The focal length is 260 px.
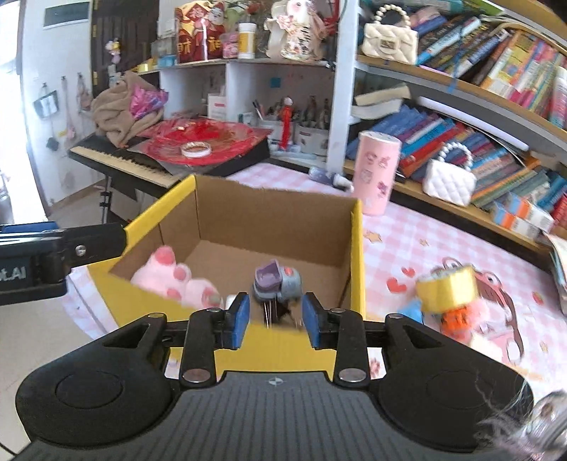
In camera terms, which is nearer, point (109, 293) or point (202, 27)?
point (109, 293)

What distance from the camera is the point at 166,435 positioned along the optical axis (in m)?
0.036

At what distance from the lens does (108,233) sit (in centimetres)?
11.3

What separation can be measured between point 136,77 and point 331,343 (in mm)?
1296

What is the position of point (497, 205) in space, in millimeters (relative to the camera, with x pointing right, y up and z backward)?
(542, 74, -471)

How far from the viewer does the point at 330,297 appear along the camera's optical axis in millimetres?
343

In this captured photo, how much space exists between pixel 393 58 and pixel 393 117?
0.549ft

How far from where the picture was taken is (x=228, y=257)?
1.310 feet

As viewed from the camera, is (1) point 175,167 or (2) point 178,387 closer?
(2) point 178,387

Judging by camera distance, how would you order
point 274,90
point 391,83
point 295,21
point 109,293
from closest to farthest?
point 109,293, point 295,21, point 391,83, point 274,90

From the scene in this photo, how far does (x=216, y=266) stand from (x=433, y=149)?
0.559 meters

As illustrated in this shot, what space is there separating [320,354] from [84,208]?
97.63 inches

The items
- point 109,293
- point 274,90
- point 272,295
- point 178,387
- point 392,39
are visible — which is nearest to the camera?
point 178,387

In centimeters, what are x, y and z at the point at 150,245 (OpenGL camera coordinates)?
(-14.6, -1.1, -28.9)

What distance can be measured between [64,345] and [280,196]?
1.349 m

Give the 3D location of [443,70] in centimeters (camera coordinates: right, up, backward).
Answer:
(38.8, 37.8, -42.4)

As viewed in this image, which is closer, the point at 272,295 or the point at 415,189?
the point at 272,295

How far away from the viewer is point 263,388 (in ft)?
0.171

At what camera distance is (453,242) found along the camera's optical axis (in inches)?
18.39

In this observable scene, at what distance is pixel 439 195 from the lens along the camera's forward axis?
1.730 feet

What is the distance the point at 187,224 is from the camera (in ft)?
1.226

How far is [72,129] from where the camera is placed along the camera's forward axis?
1.719m

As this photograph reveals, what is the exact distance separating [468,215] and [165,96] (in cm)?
114.5
